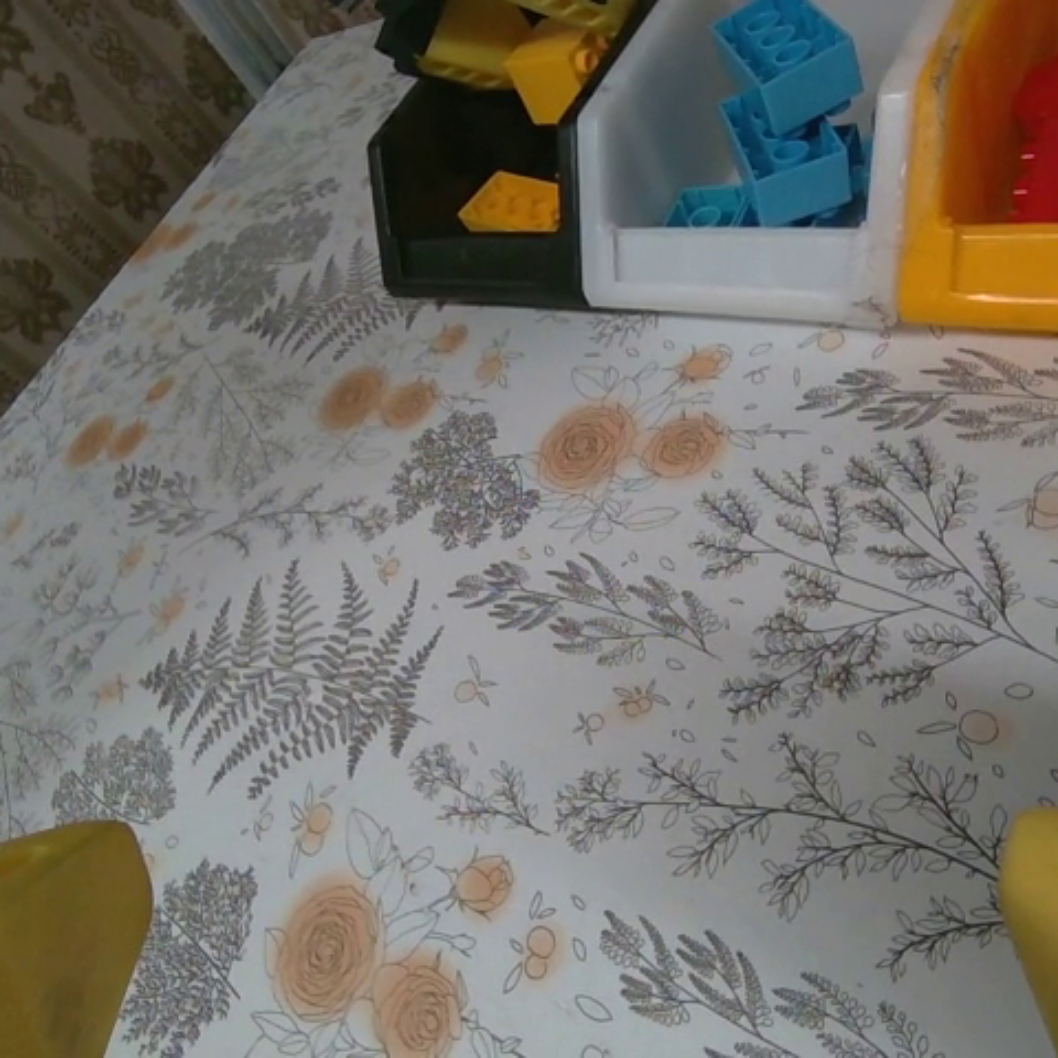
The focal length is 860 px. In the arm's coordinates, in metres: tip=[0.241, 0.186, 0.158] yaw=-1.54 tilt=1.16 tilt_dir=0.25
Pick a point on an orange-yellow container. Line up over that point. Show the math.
Orange-yellow container: at (977, 270)
Where the gripper would land: (851, 1031)
Gap right in the image ≈ 0.084 m
Gap up in the image ≈ 0.180 m
Image right, in the arm's axes = (cos(yaw), sin(yaw)) = (cos(-1.54), sin(-1.54)) = (0.031, -1.000)
Image up, in the arm's axes = (-sin(yaw), cos(yaw)) = (1.000, 0.031)
Move = gap right × image right + gap up × image up = 0.084 × (0.031, -1.000) + 0.180 × (1.000, 0.031) = (0.183, -0.078) m
Goal = tip + move = (0.241, 0.186) + (0.183, -0.078) = (0.424, 0.108) m
Length of the move = √(0.183² + (-0.078)²) = 0.199 m
Lined up before the move (within 0.02 m)? 0.199 ≥ 0.02, so no
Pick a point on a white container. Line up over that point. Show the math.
White container: at (653, 142)
Where the gripper would land: (851, 1031)
Gap right in the image ≈ 0.001 m
Gap up in the image ≈ 0.287 m
Image right, in the arm's axes = (cos(yaw), sin(yaw)) = (cos(-1.54), sin(-1.54)) = (0.031, -1.000)
Image up, in the arm's axes = (-sin(yaw), cos(yaw)) = (1.000, 0.031)
Move = gap right × image right + gap up × image up = 0.001 × (0.031, -1.000) + 0.287 × (1.000, 0.031) = (0.287, 0.008) m
Goal = tip + move = (0.241, 0.186) + (0.287, 0.008) = (0.528, 0.194) m
Length of the move = √(0.287² + 0.008²) = 0.287 m
Lined up before the move (within 0.02 m)? 0.287 ≥ 0.02, so no
